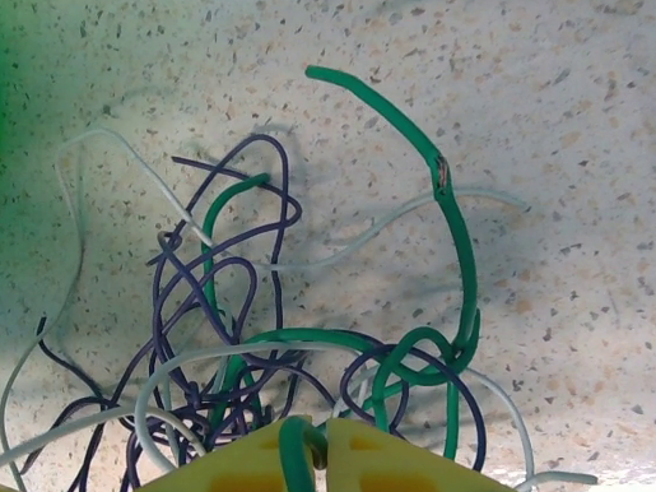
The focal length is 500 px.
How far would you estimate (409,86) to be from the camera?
0.148 metres

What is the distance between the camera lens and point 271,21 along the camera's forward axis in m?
0.160

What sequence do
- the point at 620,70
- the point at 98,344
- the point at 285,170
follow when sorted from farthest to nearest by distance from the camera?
the point at 98,344 > the point at 285,170 > the point at 620,70

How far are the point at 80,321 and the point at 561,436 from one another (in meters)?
0.169

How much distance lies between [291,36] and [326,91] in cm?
2.2

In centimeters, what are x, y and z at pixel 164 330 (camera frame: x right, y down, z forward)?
(-5.8, 3.0, 17.4)

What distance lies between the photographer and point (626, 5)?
131 mm

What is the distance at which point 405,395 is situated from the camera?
0.148 metres

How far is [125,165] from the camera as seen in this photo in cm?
17.8

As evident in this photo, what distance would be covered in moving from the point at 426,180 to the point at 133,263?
0.353ft

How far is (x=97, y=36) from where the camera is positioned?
18.0 centimetres

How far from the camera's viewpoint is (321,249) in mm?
158

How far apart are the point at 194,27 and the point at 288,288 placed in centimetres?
9.4

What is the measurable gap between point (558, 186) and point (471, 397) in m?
0.063

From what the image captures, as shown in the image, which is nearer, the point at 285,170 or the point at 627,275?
the point at 627,275

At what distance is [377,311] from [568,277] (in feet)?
0.178

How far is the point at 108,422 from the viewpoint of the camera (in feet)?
0.609

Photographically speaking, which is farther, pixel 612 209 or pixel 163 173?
pixel 163 173

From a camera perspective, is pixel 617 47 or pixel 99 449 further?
pixel 99 449

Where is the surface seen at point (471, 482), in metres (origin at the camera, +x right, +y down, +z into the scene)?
(0.019, 0.032, 0.066)

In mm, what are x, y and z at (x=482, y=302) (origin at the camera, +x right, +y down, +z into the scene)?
(44, 16, 144)

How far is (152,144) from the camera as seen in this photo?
0.175m

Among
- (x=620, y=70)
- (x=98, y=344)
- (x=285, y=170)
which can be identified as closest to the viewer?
(x=620, y=70)
